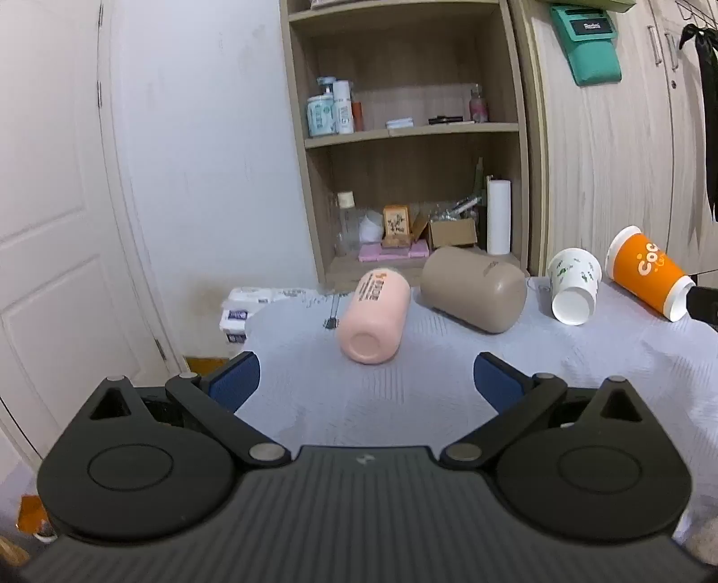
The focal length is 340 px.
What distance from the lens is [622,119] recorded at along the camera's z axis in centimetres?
49.4

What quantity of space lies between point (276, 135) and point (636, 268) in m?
1.027

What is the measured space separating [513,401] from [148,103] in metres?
1.412

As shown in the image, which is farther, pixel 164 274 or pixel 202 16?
pixel 164 274

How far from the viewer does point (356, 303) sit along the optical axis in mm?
316

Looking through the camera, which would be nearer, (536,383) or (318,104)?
(536,383)

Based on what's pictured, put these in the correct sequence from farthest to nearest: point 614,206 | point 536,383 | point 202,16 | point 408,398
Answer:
point 202,16
point 614,206
point 408,398
point 536,383

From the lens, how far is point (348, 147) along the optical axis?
913mm

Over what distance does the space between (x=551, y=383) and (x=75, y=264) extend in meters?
1.296

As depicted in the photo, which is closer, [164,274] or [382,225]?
[382,225]

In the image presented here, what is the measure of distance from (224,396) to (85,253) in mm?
1228

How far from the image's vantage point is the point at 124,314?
1.078 m

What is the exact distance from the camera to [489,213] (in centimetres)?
74.9

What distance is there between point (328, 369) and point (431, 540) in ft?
0.934

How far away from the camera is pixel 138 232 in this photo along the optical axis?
1.158 meters

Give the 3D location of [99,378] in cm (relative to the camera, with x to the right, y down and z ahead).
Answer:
(-95.1, 37.4, 89.1)

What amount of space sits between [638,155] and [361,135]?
0.625 m

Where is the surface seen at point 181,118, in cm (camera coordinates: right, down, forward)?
(-65.9, -56.8, 99.2)

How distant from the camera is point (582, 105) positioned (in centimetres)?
50.3

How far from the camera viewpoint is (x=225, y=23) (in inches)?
33.58

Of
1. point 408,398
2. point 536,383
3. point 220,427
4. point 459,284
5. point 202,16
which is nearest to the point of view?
point 220,427

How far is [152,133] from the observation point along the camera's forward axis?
1.012 m

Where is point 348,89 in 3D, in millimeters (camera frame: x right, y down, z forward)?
(-31, -414, 666)
